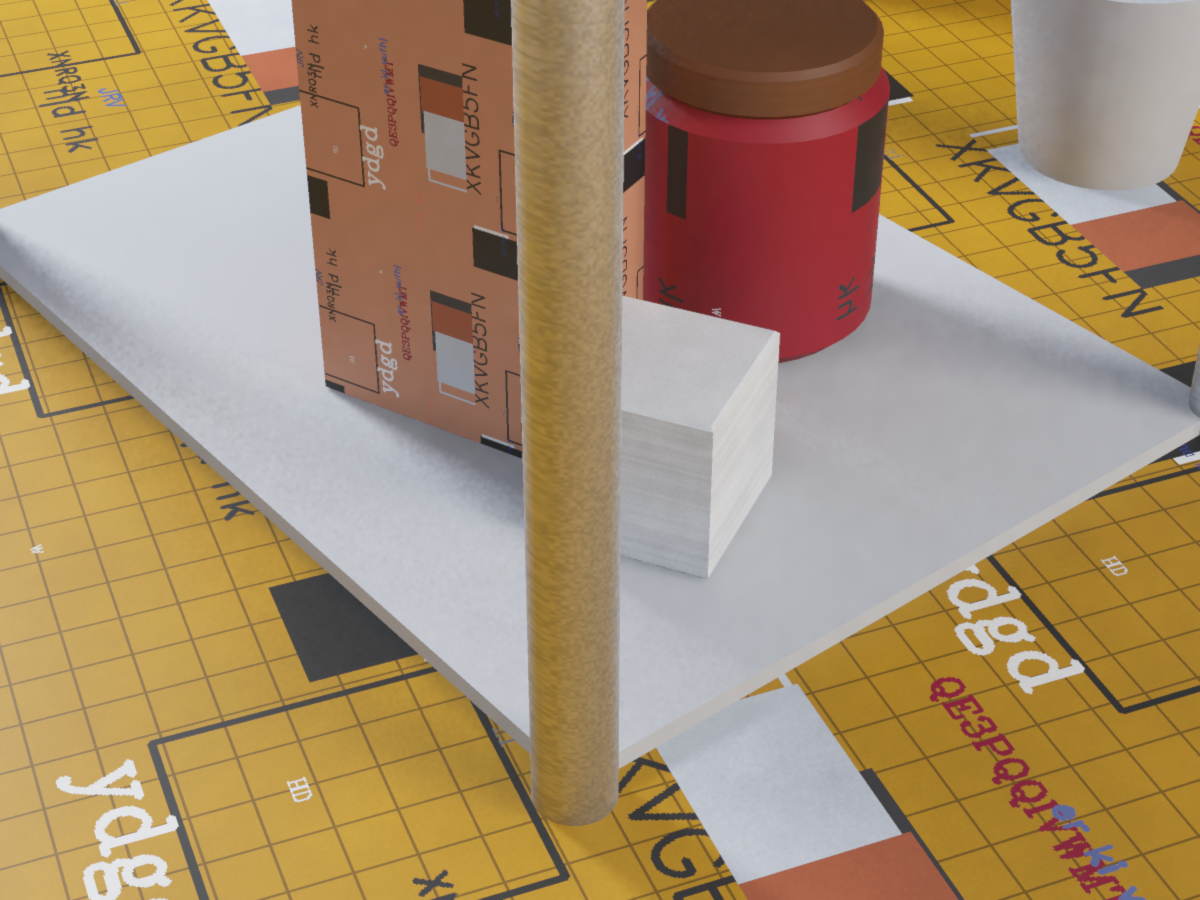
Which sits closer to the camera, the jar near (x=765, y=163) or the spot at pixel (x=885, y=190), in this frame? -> the jar near (x=765, y=163)
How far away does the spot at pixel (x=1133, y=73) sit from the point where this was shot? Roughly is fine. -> 750 mm
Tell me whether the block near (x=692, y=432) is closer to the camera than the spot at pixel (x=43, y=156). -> yes
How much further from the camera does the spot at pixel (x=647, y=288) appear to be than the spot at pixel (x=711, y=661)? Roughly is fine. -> 110 mm
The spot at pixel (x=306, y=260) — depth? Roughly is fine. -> 737 mm
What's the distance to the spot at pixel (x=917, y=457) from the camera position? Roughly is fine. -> 648 mm
